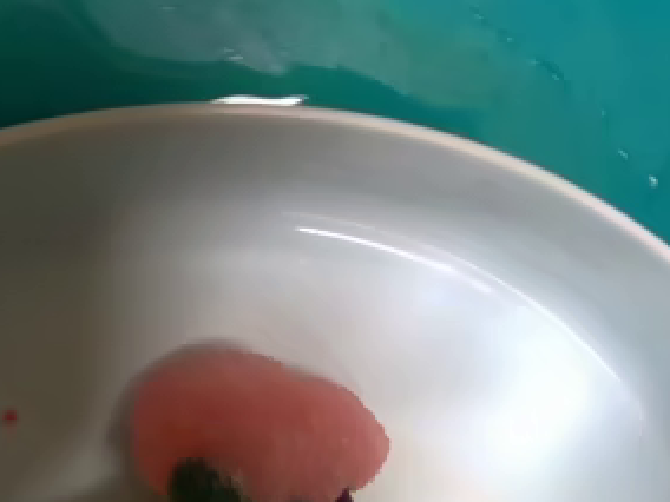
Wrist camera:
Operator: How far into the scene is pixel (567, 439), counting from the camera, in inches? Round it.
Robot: roughly 4 in
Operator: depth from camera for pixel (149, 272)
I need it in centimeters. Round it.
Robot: roughly 10 cm
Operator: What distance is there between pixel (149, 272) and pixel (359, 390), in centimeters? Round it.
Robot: roughly 3 cm
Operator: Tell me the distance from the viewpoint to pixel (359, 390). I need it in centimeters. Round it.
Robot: roughly 10 cm
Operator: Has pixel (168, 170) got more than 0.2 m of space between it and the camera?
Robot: no
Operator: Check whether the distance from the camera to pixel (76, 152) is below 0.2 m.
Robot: yes
